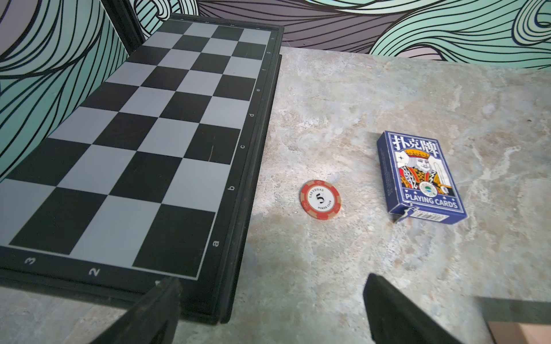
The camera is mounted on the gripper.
The poker chip @ (320, 199) lies roughly 4.2 inches from the fingertips.
The image puts the chessboard @ (134, 134) at a depth of 6.8 inches.
Seen from the wrist camera, the chessboard @ (134, 134) sits off the gripper axis vertically, at 1.6 inches up.
The sideways correction needed to align the end effector with the chessboard @ (134, 134) is 4.8 inches to the left.
